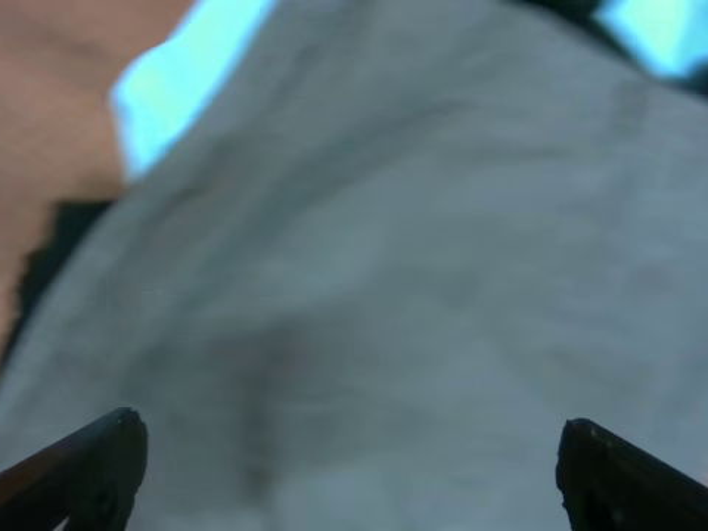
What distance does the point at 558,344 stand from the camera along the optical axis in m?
0.23

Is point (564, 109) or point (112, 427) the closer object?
point (112, 427)

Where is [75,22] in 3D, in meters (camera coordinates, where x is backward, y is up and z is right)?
(-0.250, 0.128, -0.146)

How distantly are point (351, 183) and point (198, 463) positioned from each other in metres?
0.15

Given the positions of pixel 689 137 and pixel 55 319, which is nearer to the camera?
pixel 55 319

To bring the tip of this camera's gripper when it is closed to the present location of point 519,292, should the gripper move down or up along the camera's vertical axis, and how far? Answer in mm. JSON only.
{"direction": "up", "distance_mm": 21}

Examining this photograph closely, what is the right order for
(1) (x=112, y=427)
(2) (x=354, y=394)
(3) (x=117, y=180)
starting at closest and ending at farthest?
(1) (x=112, y=427) < (2) (x=354, y=394) < (3) (x=117, y=180)

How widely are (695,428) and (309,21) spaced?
0.28m

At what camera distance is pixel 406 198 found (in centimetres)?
22.9

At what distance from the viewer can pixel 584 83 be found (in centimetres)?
24.4

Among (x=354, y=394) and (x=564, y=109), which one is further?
(x=564, y=109)

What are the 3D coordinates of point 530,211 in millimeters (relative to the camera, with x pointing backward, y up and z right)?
(-236, 27, 87)

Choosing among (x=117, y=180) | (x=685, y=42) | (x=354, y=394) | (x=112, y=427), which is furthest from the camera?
(x=685, y=42)

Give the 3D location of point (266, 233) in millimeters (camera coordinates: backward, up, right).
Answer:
(-227, 15, -41)

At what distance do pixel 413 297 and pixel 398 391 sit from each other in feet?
0.14

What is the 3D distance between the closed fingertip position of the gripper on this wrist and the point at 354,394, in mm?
128

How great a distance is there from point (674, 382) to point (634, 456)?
0.20 metres

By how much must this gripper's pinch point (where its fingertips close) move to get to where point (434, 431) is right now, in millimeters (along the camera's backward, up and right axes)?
(-125, -42, 38)

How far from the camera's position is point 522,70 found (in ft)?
0.79

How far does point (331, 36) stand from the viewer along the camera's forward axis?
240 mm

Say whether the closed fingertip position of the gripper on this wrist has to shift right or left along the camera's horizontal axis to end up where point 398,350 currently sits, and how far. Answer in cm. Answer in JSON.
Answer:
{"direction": "right", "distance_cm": 2.2}

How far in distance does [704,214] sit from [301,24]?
23.0 cm

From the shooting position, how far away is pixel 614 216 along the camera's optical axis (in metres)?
0.24

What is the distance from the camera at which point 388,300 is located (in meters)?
0.23

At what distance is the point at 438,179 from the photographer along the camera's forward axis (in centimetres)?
23.2

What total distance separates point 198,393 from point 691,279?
251mm

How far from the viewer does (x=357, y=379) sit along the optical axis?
0.727 ft
